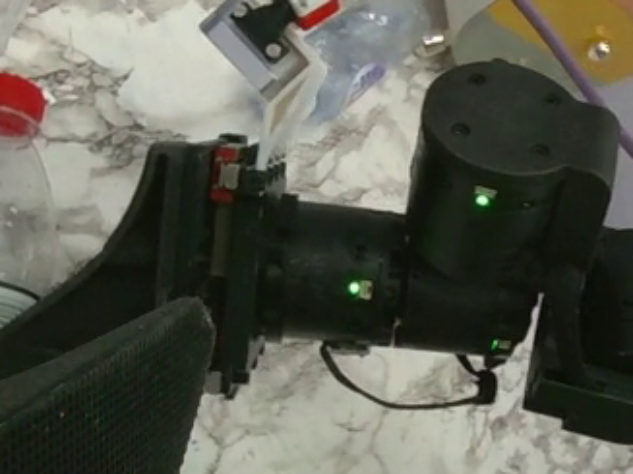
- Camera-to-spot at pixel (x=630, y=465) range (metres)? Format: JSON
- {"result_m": 0.828}
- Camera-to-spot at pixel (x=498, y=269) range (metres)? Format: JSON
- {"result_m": 0.305}
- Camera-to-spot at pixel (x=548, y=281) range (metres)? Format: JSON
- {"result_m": 0.305}
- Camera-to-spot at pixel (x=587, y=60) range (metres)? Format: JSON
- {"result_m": 0.716}
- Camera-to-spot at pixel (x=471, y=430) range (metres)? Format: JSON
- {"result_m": 0.653}
